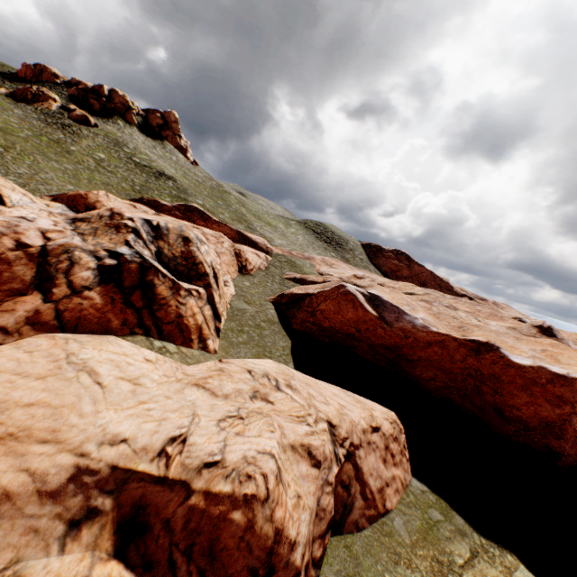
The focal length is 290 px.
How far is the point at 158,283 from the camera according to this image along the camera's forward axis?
15.4 metres

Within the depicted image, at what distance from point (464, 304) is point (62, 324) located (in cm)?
5234

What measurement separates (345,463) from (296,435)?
3.58 meters

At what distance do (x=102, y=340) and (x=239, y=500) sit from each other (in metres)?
8.56

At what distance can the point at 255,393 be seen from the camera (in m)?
12.4

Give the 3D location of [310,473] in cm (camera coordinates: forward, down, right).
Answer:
(998, 641, 76)

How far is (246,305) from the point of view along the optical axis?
2547 cm

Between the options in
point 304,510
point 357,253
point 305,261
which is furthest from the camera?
point 357,253

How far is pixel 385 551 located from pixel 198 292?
1547cm

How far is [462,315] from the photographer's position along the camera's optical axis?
31.0 metres

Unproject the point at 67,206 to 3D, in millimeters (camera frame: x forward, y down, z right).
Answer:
(22547, -6447, -17298)

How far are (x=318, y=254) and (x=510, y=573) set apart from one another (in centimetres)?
4521

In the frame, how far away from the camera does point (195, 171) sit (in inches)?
2420

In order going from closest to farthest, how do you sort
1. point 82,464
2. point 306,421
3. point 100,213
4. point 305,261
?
point 82,464, point 306,421, point 100,213, point 305,261

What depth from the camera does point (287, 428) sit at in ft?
35.3

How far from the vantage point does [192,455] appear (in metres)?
8.49

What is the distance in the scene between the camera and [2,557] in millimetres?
6301

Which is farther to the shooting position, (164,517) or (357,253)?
(357,253)

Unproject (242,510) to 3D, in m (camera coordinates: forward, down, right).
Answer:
(7.55, 5.81, -1.19)

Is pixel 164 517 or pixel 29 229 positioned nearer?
pixel 164 517

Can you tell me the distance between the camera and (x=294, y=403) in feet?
42.2

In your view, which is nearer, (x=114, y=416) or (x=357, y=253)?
(x=114, y=416)

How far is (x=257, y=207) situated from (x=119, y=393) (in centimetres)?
5908
